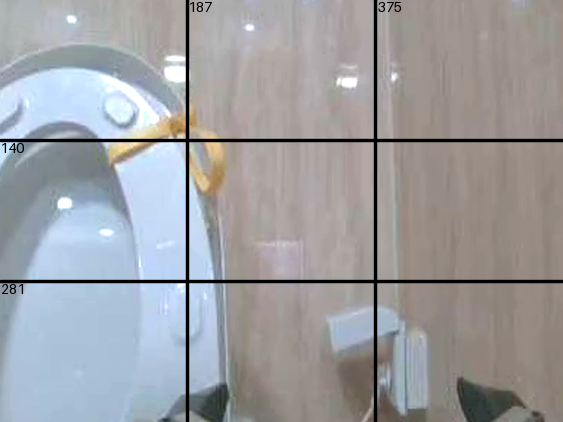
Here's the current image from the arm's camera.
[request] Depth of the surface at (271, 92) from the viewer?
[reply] 81.5cm
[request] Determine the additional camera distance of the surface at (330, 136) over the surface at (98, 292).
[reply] 21.3cm
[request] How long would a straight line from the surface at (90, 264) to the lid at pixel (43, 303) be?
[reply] 6.2cm
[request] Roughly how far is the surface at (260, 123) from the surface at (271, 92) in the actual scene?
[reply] 4.5cm
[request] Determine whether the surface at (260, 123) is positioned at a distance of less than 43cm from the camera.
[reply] no
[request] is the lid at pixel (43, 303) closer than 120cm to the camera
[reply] yes
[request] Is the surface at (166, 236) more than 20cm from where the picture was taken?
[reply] yes
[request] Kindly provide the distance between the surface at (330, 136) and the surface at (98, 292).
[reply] 40.4cm
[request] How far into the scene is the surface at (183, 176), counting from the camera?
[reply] 54.9cm
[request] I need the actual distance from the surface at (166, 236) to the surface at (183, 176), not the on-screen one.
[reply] 5.8cm
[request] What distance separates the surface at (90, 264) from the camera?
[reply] 59.5cm
